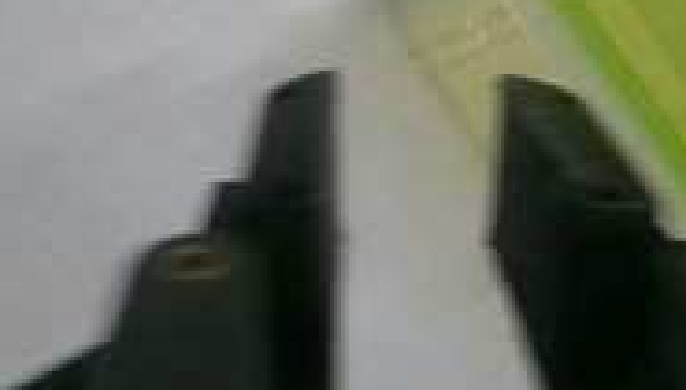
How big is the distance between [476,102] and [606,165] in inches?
3.99

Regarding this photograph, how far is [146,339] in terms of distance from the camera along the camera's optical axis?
6.5cm

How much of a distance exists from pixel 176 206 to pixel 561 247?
0.083 meters

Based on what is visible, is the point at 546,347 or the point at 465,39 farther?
the point at 465,39

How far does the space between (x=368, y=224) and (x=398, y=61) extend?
43 millimetres

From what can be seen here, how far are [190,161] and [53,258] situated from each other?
31 mm

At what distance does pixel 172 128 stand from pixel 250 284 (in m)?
0.084

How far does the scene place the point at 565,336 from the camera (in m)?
0.083

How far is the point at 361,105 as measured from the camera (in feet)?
0.569

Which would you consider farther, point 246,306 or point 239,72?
point 239,72

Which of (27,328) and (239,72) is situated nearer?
(27,328)

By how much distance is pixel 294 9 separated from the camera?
17.5cm

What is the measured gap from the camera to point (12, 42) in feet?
0.471

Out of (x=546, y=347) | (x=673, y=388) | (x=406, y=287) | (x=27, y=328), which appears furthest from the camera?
(x=406, y=287)

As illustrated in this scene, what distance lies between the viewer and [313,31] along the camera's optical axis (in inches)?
6.91

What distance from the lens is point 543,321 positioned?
87 millimetres

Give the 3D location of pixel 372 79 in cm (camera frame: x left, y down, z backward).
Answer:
(-0.7, -2.6, -17.8)

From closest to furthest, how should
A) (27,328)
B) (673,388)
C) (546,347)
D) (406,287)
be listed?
(673,388)
(546,347)
(27,328)
(406,287)

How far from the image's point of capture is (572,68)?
140mm

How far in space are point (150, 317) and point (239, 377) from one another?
1.1 cm

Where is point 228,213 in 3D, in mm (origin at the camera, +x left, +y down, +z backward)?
(11, 2, -80)

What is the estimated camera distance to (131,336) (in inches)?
2.59

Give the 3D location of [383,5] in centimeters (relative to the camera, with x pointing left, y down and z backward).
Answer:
(-1.0, -4.5, -18.9)
